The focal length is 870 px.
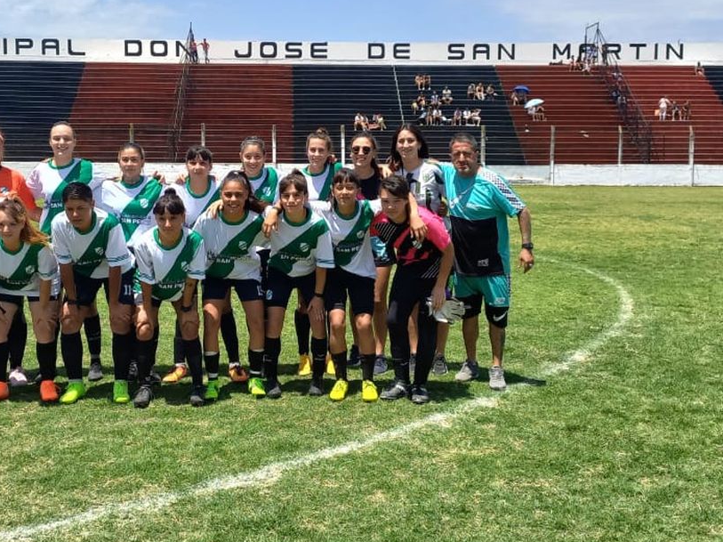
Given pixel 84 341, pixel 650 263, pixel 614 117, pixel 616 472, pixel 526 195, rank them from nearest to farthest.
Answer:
pixel 616 472 → pixel 84 341 → pixel 650 263 → pixel 526 195 → pixel 614 117

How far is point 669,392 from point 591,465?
174cm

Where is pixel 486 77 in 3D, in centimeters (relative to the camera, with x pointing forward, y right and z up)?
(4818, 689, 1075)

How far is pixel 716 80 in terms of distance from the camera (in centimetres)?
4946

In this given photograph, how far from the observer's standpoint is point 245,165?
692 cm

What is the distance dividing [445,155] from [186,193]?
3301 centimetres

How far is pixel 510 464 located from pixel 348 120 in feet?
128

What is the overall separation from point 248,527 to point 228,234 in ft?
8.89

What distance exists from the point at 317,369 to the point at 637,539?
298cm

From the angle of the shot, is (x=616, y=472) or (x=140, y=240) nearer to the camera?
(x=616, y=472)

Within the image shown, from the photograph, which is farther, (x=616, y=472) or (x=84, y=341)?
(x=84, y=341)

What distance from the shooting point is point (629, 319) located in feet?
29.9

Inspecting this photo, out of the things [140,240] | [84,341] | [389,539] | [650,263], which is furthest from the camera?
[650,263]

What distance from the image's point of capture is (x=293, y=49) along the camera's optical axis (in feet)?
165

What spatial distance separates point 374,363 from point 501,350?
105 centimetres

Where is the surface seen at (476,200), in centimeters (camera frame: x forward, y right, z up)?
(664, 87, 54)

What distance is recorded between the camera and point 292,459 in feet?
16.5

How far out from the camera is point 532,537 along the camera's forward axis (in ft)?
13.4

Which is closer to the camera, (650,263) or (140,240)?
(140,240)

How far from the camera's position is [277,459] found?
5.03m

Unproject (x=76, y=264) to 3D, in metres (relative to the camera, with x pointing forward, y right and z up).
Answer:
(6.42, -2.14, 0.05)

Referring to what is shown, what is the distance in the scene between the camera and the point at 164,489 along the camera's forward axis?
456 cm

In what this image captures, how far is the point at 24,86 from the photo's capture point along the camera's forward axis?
4527cm
